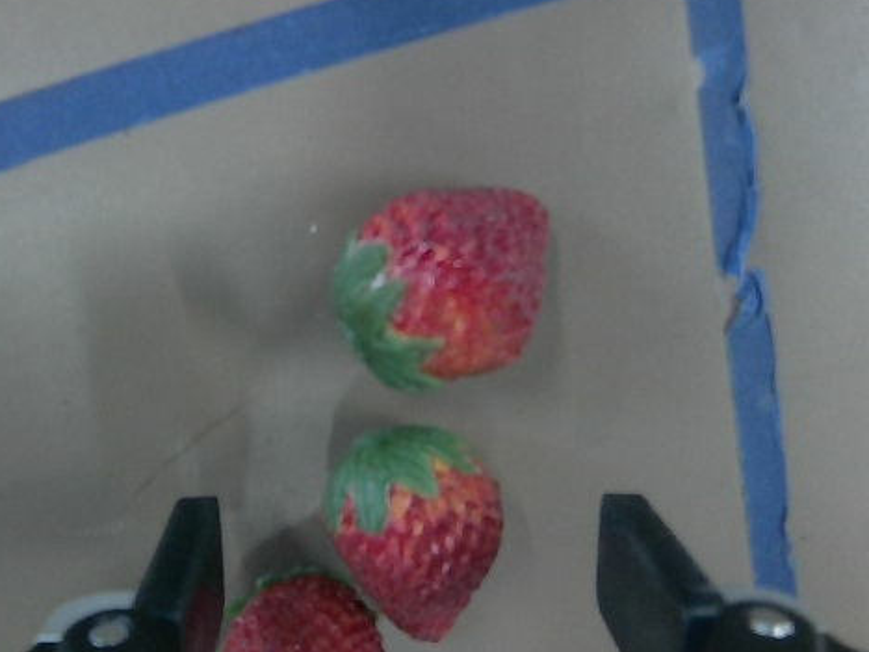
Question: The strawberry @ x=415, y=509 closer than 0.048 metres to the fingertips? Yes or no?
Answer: Yes.

